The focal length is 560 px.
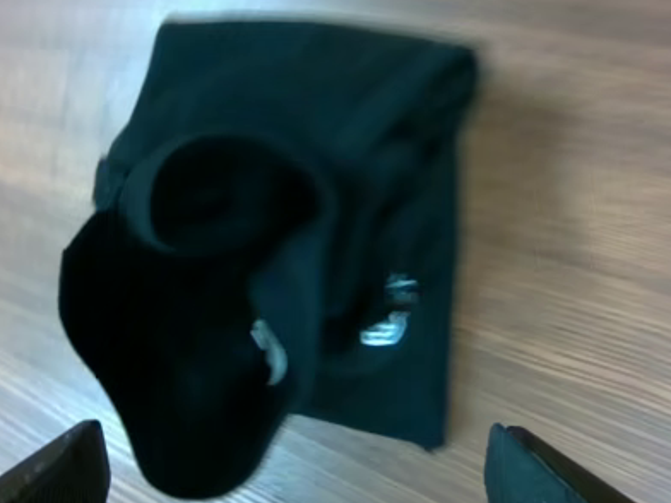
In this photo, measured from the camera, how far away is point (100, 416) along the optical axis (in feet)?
1.202

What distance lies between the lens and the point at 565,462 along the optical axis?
7.9 cm

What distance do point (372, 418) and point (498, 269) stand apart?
0.096m

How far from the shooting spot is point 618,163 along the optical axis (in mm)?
248

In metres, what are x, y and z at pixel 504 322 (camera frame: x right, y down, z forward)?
(0.080, 0.034, 0.269)

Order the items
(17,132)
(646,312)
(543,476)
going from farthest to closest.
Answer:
(17,132)
(646,312)
(543,476)

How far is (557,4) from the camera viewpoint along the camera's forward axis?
0.254m

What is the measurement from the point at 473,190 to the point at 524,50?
68 mm

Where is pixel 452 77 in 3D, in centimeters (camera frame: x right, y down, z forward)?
(4.5, -6.7, 21.6)

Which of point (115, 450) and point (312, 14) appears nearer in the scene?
point (312, 14)

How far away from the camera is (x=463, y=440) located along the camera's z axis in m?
0.278

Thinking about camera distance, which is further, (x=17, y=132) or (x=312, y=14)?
(x=17, y=132)

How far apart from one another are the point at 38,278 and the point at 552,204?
0.336m

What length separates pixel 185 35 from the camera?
29.5cm

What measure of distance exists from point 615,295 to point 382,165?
0.124m

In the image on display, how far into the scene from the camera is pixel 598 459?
10.08 inches

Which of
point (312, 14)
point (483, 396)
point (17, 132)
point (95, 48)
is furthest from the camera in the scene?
point (17, 132)

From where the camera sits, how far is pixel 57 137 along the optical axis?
0.371 meters

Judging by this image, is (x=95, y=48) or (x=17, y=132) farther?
(x=17, y=132)

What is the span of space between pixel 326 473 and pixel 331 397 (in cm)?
5.4

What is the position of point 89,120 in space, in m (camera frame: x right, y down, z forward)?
(-0.163, -0.087, 0.360)

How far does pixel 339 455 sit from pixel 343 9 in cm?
23.9

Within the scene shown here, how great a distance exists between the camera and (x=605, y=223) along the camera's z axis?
251mm
